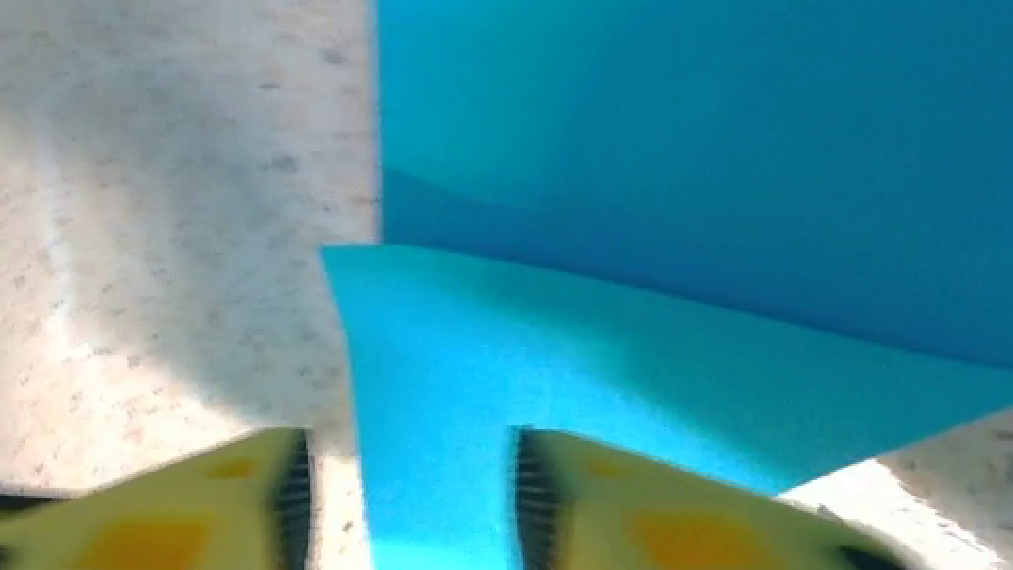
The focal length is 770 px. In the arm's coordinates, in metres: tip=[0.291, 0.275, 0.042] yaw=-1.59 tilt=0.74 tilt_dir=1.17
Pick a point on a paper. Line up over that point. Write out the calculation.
Paper: pixel (469, 349)
Where the gripper would land: (562, 366)
Offset right in the picture ≈ -0.018 m
Offset up in the picture ≈ -0.002 m
Picture right, in the arm's axes = (cos(yaw), sin(yaw)) = (cos(-1.59), sin(-1.59)) = (-0.019, -1.000)
Picture up, in the arm's axes = (-sin(yaw), cos(yaw)) = (1.000, -0.019)
Move = offset right × picture right + offset up × picture up = -0.018 × (-0.019, -1.000) + (-0.002) × (1.000, -0.019) = (-0.002, 0.018) m
New position = tip + move = (0.291, 0.275) + (-0.002, 0.018) = (0.289, 0.293) m
Distance to move = √((-0.002)² + 0.018²) = 0.018 m
Lined up to begin with (within 0.02 m)? 0.018 < 0.02, so yes
